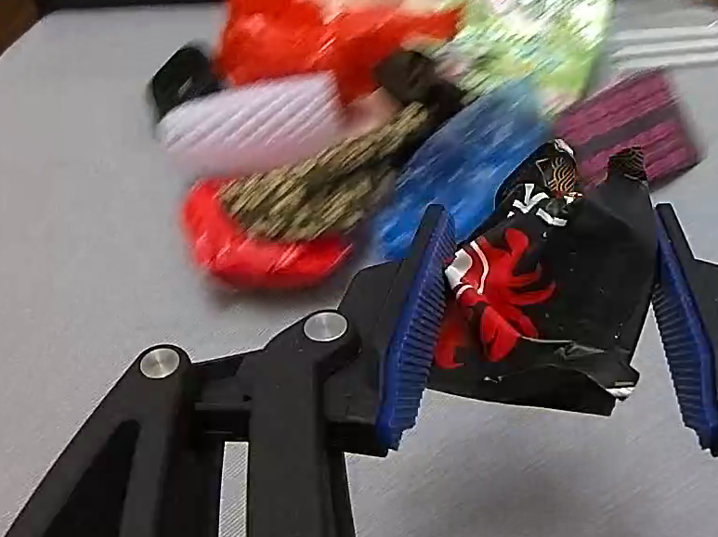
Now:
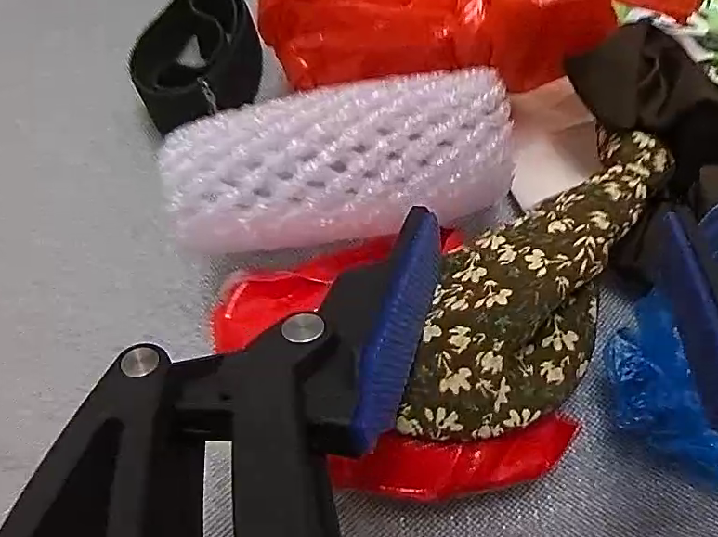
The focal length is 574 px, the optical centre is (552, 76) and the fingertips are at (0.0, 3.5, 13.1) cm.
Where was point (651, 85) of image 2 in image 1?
[413, 80]
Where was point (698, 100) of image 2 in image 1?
[435, 84]
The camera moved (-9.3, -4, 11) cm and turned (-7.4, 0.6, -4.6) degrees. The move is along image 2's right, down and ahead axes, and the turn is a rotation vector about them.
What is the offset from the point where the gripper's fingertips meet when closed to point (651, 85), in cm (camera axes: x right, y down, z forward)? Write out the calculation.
Same point in image 1: (413, 80)
Lens distortion: small
With the camera's turn undone = (413, 80) rotated by (7.4, -0.6, 4.6) degrees = (408, -6)
Parallax in x = 408 - 651 = -243 px
Pixels from centre = 408 - 552 = -144 px
Depth = (focal length * move right - pixels from centre * move ahead) / parallax = (574 * (-9.3) - (-144) * 11) / (-243) = (-5338.2 - (-1584)) / (-243) = -3754.2 / (-243) = 15.4 cm
Right of the camera = (x - centre x) * depth / focal length = (651 - 552) * 15.4 / 574 = 2.7 cm
Down from the camera = (y - centre y) * depth / focal length = (85 - 76) * 15.4 / 574 = 0.2 cm
From the fingertips = (right, down, depth) - fingertips = (2.7, 0.2, 15.4) - (0.0, 3.5, 13.1) = (2.7, -3.3, 2.3) cm
Between the fingers? no
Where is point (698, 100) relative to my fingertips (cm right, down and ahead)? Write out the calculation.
Same point in image 1: (435, 84)
Lens distortion: small
With the camera's turn undone = (435, 84) rotated by (7.4, -0.6, 4.6) degrees = (431, 0)
Parallax in x = 431 - 698 = -267 px
Pixels from centre = 431 - 552 = -121 px
Depth = (focal length * move right - pixels from centre * move ahead) / parallax = (574 * (-9.3) - (-121) * 11) / (-267) = (-5338.2 - (-1331)) / (-267) = -4007.2 / (-267) = 15.0 cm
Right of the camera = (x - centre x) * depth / focal length = (698 - 552) * 15.0 / 574 = 3.8 cm
Down from the camera = (y - centre y) * depth / focal length = (100 - 76) * 15.0 / 574 = 0.6 cm
From the fingertips = (right, down, depth) - fingertips = (3.8, 0.6, 15.0) - (0.0, 3.5, 13.1) = (3.8, -2.9, 1.9) cm
Between the fingers? no
